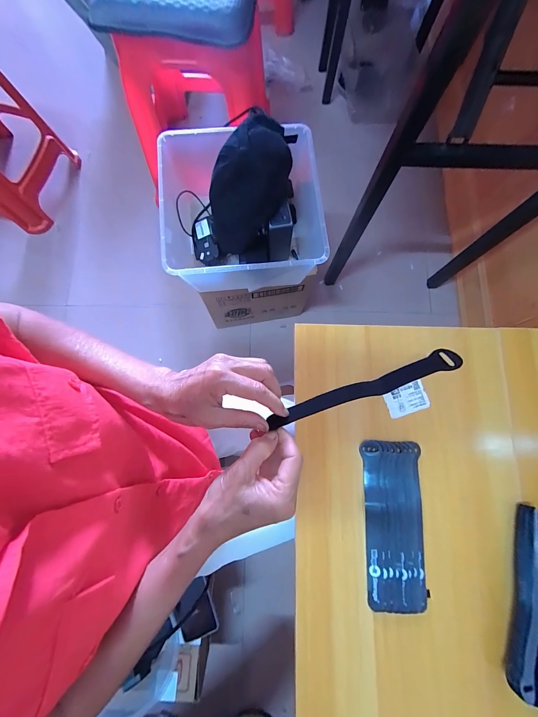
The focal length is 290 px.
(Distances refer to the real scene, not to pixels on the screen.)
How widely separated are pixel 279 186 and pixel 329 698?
0.71 meters

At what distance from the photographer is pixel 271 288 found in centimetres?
67.6

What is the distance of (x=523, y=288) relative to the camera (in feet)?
2.36

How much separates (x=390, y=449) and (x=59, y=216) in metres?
1.26

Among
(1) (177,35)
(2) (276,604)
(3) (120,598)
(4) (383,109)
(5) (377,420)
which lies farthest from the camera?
(4) (383,109)

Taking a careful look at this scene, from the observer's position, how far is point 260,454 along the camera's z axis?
0.834 feet

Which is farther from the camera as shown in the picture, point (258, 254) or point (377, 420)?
point (258, 254)

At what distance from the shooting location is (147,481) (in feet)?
1.05

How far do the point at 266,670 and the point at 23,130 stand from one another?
6.392 feet

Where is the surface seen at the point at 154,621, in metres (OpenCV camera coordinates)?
(-0.100, 0.229, 0.250)

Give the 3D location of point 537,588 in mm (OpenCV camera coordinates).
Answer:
(326, 280, 350)

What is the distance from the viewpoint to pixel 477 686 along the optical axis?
34.8 cm

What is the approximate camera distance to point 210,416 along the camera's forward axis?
0.27 m

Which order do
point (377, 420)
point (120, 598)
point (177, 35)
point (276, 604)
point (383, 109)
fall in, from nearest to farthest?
point (120, 598) → point (377, 420) → point (177, 35) → point (276, 604) → point (383, 109)

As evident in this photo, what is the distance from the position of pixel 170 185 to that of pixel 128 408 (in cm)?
49.8

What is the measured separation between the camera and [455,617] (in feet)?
1.20

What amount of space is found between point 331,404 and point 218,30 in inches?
31.23

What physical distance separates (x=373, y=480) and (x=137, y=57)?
38.89 inches

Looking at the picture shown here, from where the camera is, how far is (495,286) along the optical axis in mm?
795

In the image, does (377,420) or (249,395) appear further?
(377,420)

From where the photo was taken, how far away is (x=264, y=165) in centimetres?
44.6

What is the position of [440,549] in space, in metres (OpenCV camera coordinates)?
(0.223, 0.248, 0.375)

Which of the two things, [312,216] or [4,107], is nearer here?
[312,216]
